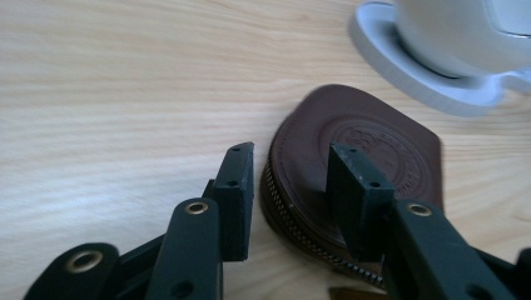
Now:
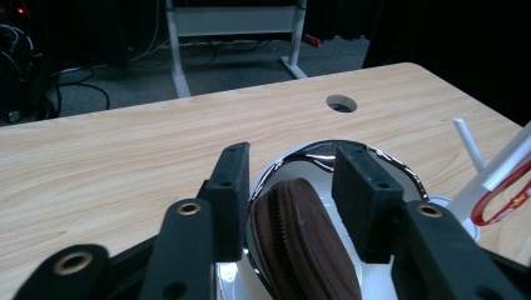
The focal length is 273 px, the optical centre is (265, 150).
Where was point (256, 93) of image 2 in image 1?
out of view
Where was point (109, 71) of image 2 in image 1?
out of view
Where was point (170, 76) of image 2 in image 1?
out of view
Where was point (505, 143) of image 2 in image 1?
out of view
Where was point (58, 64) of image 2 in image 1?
out of view
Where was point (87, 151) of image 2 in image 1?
out of view
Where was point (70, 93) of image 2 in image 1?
out of view
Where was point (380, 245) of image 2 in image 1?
on the gripper
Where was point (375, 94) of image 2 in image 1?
out of view
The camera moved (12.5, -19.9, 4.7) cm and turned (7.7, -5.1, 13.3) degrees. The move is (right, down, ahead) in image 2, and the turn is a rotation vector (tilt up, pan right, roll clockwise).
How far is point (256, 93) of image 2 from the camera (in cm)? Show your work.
Same point in image 1: out of view, so can't triangulate
Depth by eye ≈ 43.2 cm
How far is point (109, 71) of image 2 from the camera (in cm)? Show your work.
Same point in image 1: out of view, so can't triangulate
Depth by eye ≈ 165.0 cm
